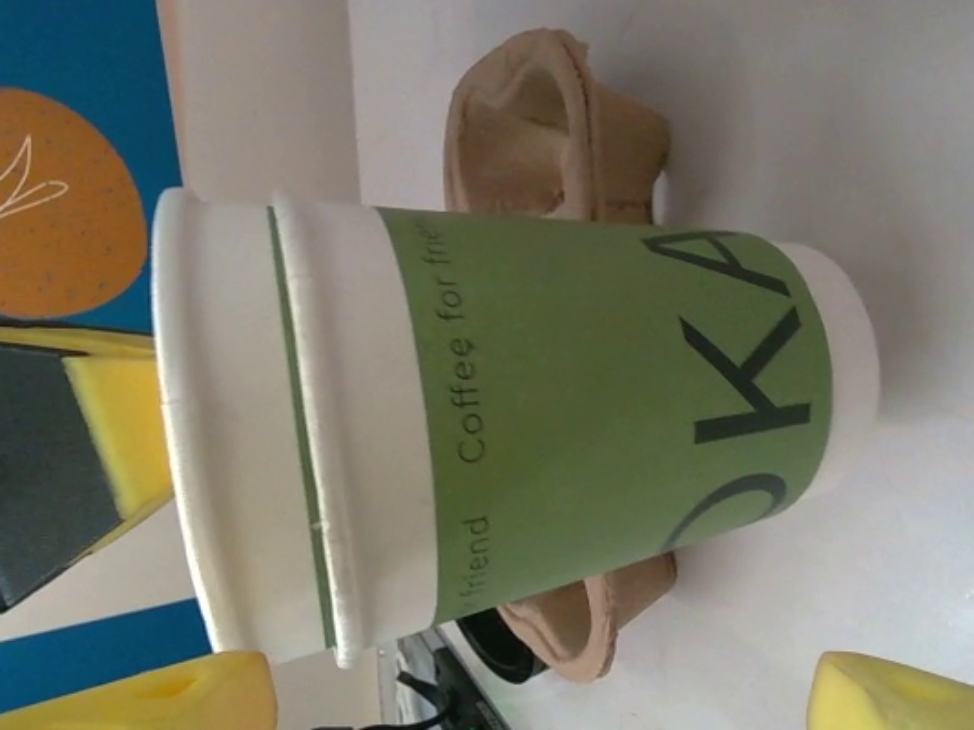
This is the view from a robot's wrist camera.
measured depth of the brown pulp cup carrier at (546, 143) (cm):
26.5
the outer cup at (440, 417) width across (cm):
6.8
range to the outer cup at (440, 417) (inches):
4.1
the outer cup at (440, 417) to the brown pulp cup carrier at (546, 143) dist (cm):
19.3
